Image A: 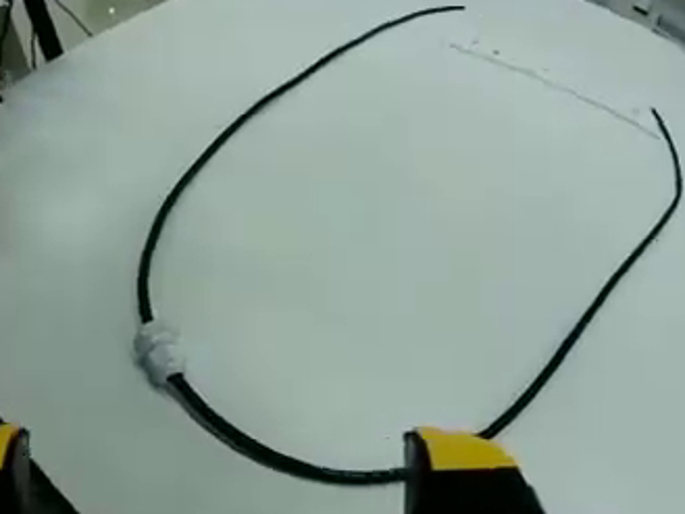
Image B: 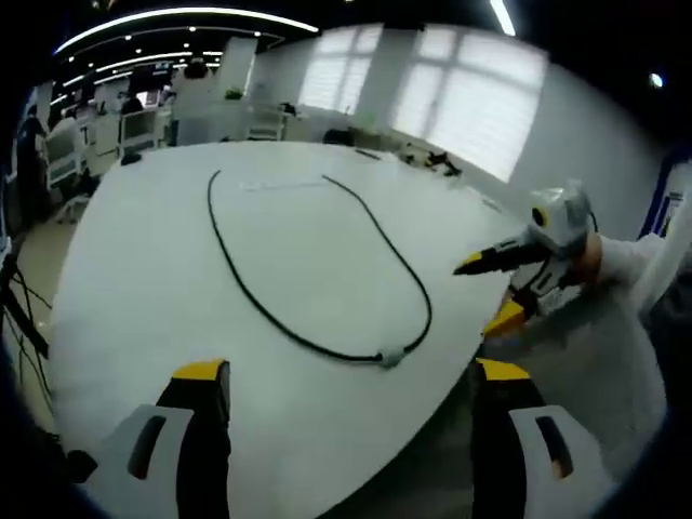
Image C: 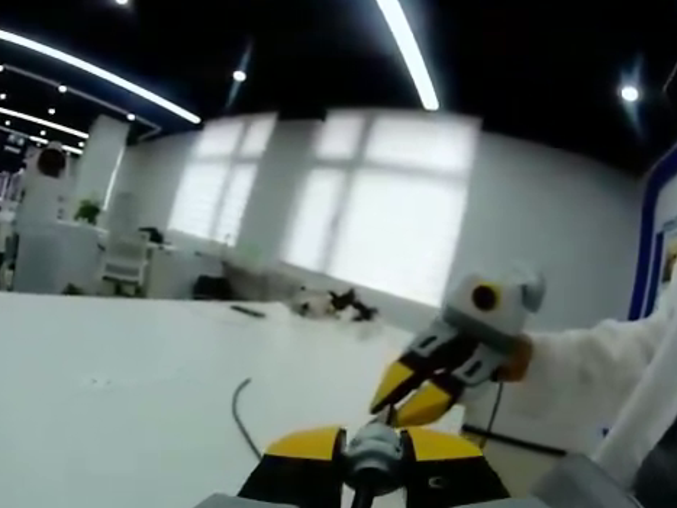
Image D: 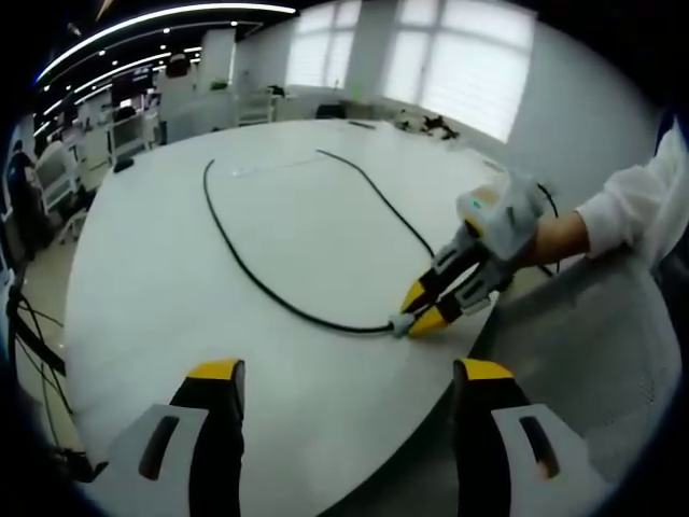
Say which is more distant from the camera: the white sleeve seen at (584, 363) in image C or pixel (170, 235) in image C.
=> Looks like pixel (170, 235) in image C.
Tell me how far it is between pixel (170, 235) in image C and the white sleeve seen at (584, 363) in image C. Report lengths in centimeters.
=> Somewhere around 433.4 centimetres.
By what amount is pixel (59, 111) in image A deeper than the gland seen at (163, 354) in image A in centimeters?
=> It's 16.8 centimetres farther away.
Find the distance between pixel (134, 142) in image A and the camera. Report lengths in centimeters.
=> 33.5 centimetres from the camera.
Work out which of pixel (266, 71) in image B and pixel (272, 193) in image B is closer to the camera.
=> The nearer one is pixel (272, 193) in image B.
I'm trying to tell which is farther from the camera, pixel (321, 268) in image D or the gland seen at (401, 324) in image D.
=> Pixel (321, 268) in image D lies farther out.
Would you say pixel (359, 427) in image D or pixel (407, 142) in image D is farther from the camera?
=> Pixel (407, 142) in image D is further away.
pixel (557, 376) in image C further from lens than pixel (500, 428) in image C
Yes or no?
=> No.
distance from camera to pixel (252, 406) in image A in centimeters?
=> It's about 20.3 centimetres away.
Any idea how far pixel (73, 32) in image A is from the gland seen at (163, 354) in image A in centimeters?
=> I get 204.8 centimetres.
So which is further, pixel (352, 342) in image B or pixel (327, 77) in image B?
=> The more distant is pixel (327, 77) in image B.
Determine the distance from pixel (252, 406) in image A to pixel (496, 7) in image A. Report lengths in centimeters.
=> I'd say 68.8 centimetres.
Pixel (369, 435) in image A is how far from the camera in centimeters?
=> It's roughly 19.8 centimetres from the lens.
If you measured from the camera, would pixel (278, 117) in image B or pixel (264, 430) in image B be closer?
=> It looks like pixel (264, 430) in image B is nearer.
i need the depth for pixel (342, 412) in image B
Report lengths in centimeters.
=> It's 19.4 centimetres away.
